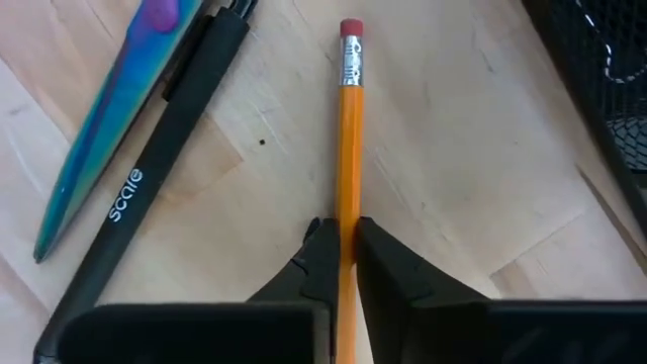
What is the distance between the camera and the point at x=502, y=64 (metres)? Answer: 0.096
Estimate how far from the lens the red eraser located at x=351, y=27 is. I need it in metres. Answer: 0.091
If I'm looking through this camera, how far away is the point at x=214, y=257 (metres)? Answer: 0.105
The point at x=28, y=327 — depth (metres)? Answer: 0.109
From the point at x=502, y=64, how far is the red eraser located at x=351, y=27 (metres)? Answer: 0.046
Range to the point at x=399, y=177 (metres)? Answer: 0.101
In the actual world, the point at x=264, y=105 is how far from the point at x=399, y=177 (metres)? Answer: 0.046
